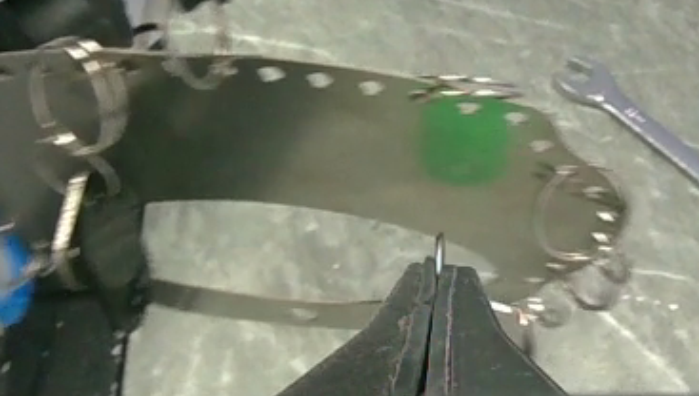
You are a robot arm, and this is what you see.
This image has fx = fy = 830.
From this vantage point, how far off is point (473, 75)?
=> About 24.6 inches.
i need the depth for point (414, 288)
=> 5.1 inches, roughly.
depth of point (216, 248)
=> Roughly 20.7 inches.
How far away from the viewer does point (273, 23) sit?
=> Roughly 26.2 inches from the viewpoint.
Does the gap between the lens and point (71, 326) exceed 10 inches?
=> yes
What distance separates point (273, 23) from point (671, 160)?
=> I'd say 12.8 inches.
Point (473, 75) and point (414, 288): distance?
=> approx 20.2 inches
